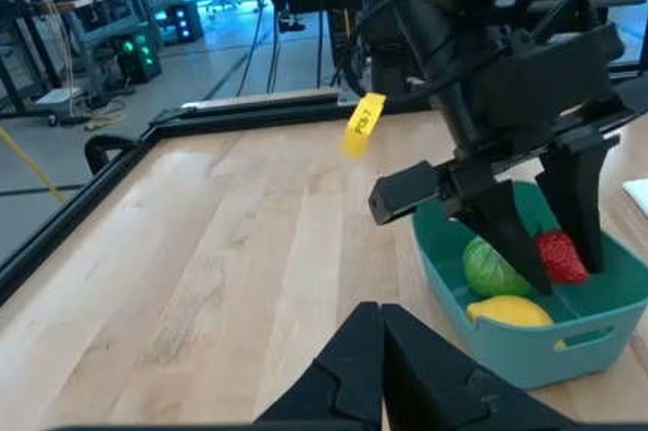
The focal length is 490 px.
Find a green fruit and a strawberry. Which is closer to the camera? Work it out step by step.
Green fruit: pixel (493, 278), depth ≈ 32.2 cm
Strawberry: pixel (566, 270), depth ≈ 28.4 cm
Compare the depths: 28.4 < 32.2
Closer: strawberry
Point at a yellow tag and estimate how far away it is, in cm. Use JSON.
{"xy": [368, 112], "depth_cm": 27.0}
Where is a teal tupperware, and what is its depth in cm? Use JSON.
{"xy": [509, 357], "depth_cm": 26.1}
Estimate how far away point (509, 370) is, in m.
0.27
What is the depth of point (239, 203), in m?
0.53
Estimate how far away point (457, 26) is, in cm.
27.3
